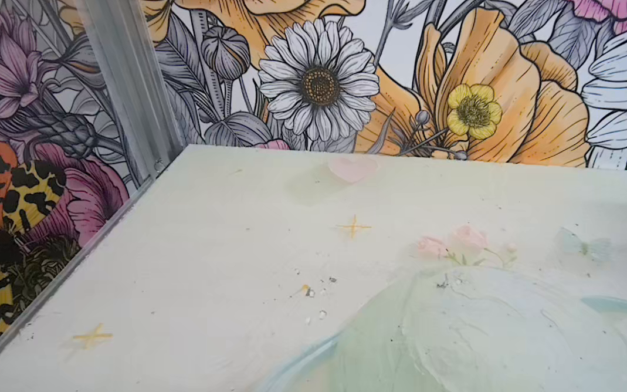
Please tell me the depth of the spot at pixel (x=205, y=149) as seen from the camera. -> About 18.5 in.
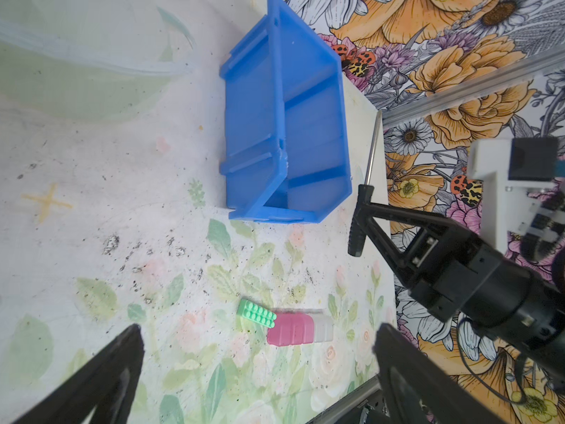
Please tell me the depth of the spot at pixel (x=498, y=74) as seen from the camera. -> About 26.7 in.
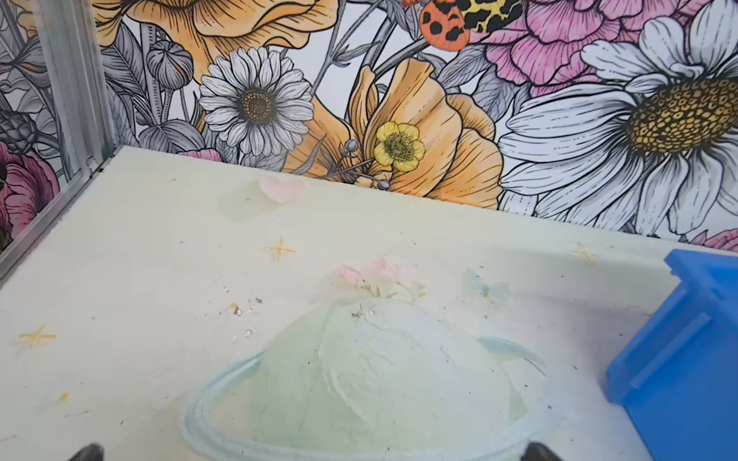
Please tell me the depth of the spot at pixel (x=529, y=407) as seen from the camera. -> About 12.6 in.
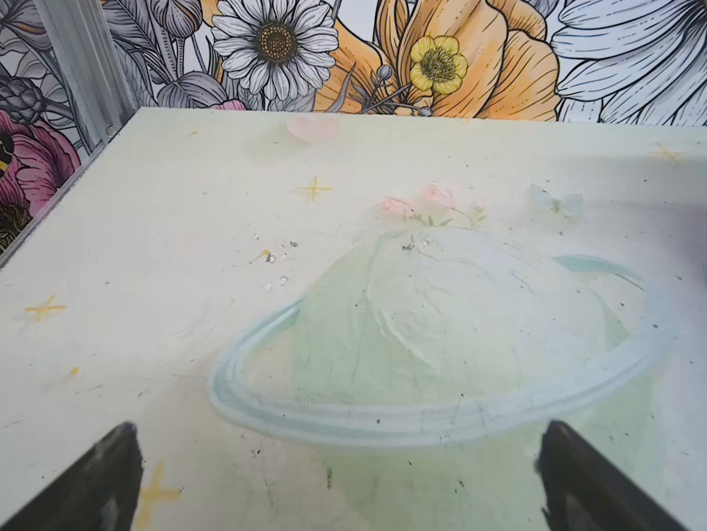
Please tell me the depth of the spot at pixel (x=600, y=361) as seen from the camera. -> About 9.3 in.
